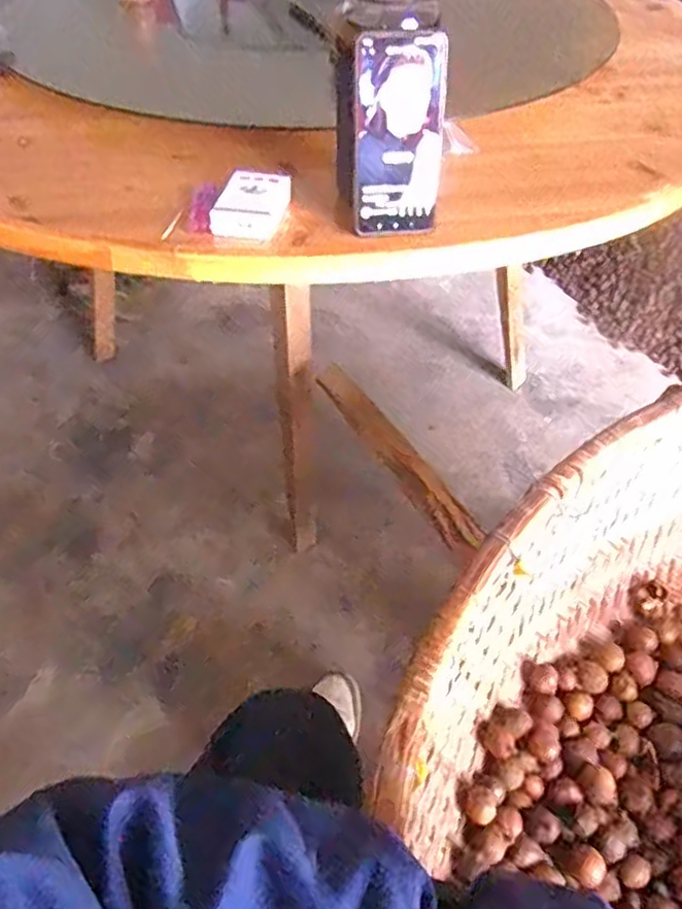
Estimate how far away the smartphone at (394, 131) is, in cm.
60.1
